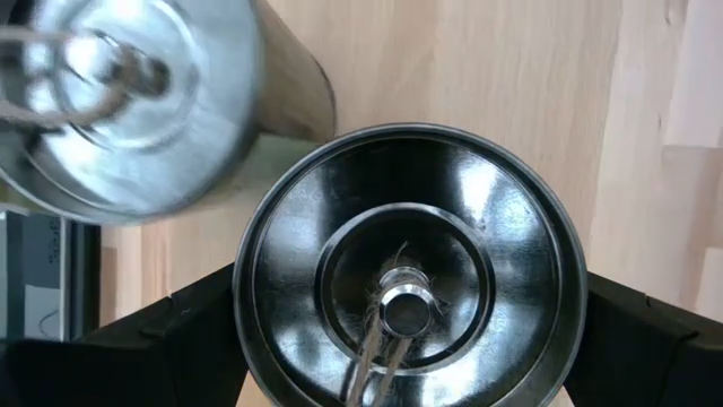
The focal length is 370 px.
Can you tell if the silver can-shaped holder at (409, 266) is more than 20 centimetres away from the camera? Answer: No
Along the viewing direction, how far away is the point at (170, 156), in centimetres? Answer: 8.5 centimetres.
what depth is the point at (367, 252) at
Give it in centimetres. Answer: It's 8.6 centimetres away.
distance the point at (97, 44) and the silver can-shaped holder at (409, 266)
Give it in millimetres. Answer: Just about 88 millimetres.
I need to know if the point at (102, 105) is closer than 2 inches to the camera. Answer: No
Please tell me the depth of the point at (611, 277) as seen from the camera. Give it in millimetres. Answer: Close to 303 millimetres.
